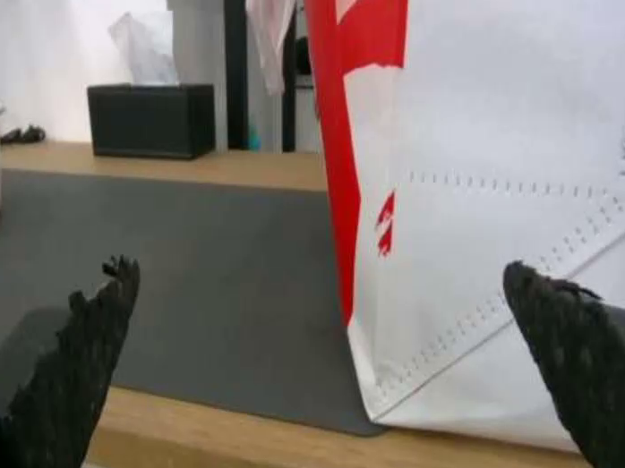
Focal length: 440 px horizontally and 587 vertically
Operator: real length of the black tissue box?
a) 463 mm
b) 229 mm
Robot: b
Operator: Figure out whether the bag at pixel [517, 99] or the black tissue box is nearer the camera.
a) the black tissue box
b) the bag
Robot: b
